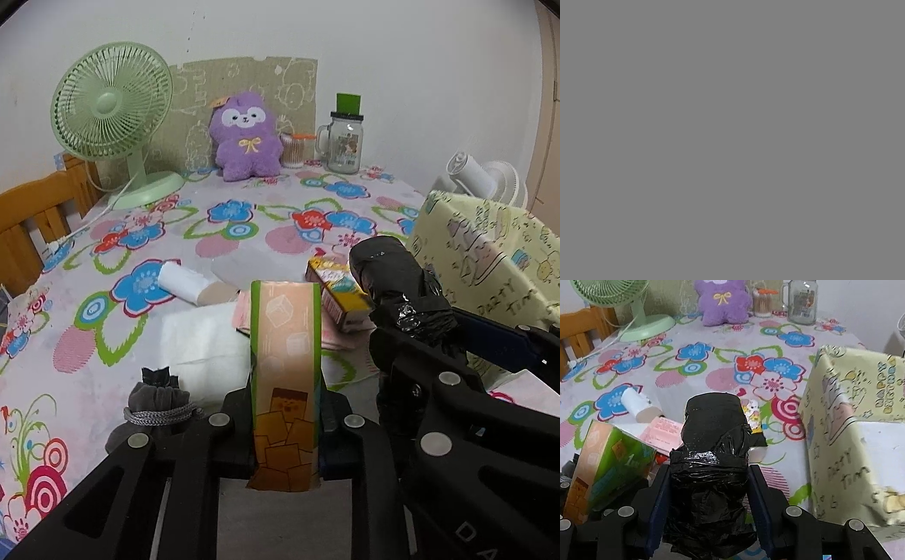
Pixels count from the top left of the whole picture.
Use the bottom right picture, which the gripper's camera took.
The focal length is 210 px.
Q1. Along the viewing direction, how far away is the yellow patterned box at (884, 429)? A rough figure will do.
A1. 22 cm

Q2. Estimate depth: the black plastic-wrapped roll at (712, 460). A rough figure will do.
A2. 11 cm

Q3. Is it pixel (601, 397) or pixel (724, 509) that's farther from the camera?
A3. Pixel (601, 397)

Q4. Give me the depth of pixel (568, 404). A rough figure will do.
A4. 30 cm

Q5. Is pixel (874, 478) less than 4 cm out from the lens? Answer yes or no.
A5. No

Q6. Estimate how far from the lens pixel (781, 530) is. A rough figure will do.
A6. 7 cm

Q7. Which is further into the scene, pixel (589, 540) or pixel (741, 324)?
A7. Pixel (741, 324)

